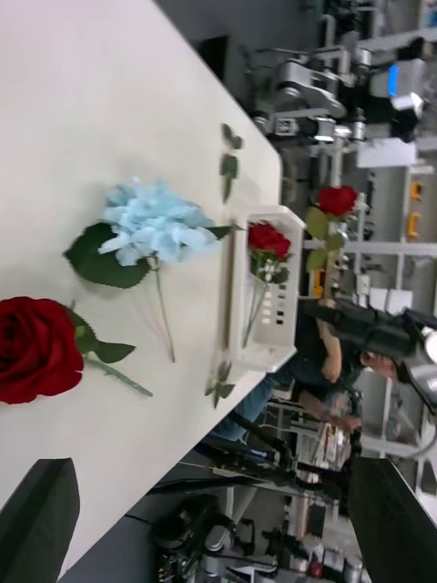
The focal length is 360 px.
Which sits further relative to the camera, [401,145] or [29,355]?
[401,145]

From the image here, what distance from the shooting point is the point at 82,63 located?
0.380 metres

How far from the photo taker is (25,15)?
1.040ft

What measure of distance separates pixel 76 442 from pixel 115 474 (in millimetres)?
109

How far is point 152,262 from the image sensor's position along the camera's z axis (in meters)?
0.533

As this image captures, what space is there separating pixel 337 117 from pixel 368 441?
17.405 feet

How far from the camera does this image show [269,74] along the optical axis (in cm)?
208.1

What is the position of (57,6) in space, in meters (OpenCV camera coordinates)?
(-0.156, -0.280, 0.347)

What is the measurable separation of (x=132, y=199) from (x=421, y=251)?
18.816 feet

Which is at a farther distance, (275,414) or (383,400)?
(383,400)

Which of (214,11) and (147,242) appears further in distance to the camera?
(214,11)

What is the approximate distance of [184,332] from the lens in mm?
643

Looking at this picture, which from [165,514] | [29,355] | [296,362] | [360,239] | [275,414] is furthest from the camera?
[360,239]

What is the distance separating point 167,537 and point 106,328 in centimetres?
204.7

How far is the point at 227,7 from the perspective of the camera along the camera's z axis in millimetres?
2511

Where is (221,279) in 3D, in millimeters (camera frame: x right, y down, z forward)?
(11, -27, 781)

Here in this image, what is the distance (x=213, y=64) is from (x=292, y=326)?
185.7cm

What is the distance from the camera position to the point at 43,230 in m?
0.353

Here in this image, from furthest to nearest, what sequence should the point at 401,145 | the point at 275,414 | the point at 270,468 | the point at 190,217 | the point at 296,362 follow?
the point at 275,414, the point at 401,145, the point at 296,362, the point at 270,468, the point at 190,217

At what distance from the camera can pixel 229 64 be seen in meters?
2.132

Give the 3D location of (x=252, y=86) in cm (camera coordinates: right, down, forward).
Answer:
(23.5, -134.1, 230.9)

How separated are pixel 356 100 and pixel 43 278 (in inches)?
88.31

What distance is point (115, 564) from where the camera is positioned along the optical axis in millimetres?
1734
